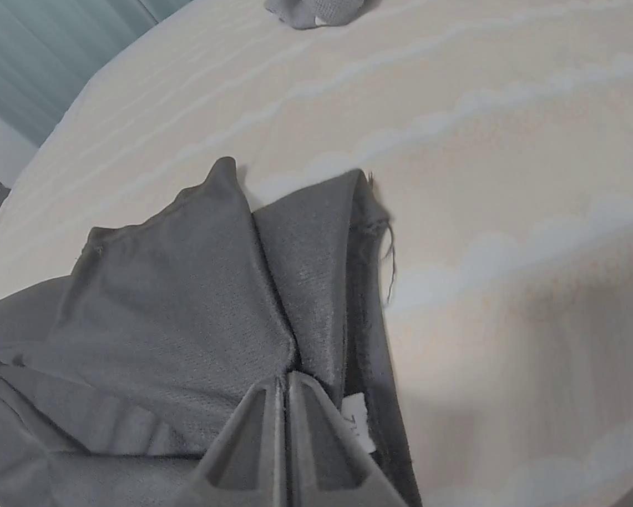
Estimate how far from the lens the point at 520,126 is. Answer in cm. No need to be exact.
12 cm.
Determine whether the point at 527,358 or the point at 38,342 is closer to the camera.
The point at 527,358.
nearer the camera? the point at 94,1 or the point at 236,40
The point at 236,40.
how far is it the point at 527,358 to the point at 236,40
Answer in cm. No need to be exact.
41 cm.
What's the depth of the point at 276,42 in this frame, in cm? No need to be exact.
25 cm.
